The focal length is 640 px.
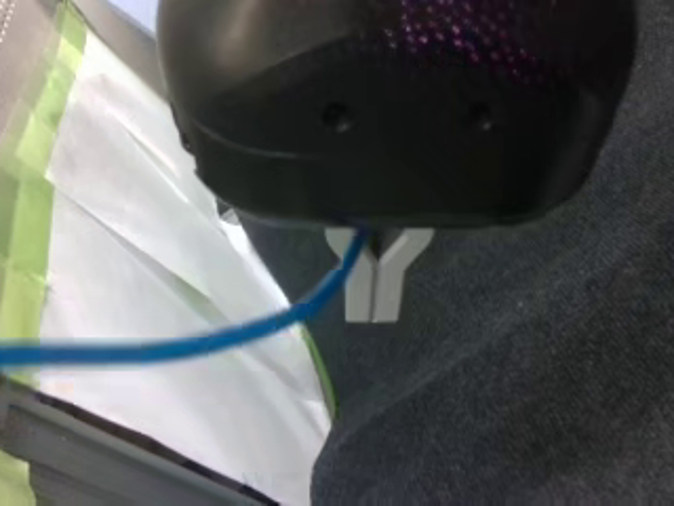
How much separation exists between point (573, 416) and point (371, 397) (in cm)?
24.1

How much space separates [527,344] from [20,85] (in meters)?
0.489

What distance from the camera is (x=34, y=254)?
1.398ft

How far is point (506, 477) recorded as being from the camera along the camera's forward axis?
1.590 feet

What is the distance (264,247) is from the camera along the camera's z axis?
87.5cm

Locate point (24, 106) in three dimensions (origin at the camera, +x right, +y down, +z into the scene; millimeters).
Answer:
(-265, -124, 544)

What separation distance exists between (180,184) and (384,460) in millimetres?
443

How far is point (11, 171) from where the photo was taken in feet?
1.527

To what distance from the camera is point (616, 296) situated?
0.511 metres

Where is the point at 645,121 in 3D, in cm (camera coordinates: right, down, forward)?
(28.7, -12.2, 60.8)

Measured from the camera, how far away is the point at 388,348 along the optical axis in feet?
2.410

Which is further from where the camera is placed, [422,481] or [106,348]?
[422,481]

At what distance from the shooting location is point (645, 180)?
578 millimetres

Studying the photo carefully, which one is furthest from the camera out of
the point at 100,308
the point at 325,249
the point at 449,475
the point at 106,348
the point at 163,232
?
the point at 325,249

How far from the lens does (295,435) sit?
2.035ft

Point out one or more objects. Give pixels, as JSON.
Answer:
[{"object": "blue cable", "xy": [133, 348]}]

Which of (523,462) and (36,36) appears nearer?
(523,462)

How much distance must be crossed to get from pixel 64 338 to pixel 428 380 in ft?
1.052
